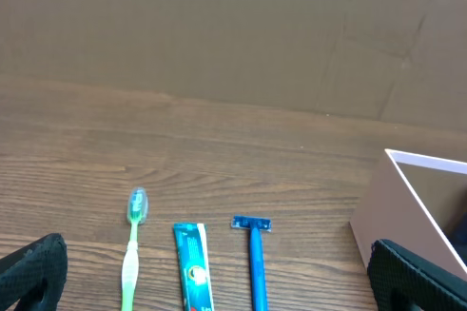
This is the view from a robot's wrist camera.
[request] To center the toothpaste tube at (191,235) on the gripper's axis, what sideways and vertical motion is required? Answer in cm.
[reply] 2.8 cm to the left; 14.3 cm down
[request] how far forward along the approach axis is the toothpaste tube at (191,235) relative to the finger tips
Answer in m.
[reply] 0.159 m
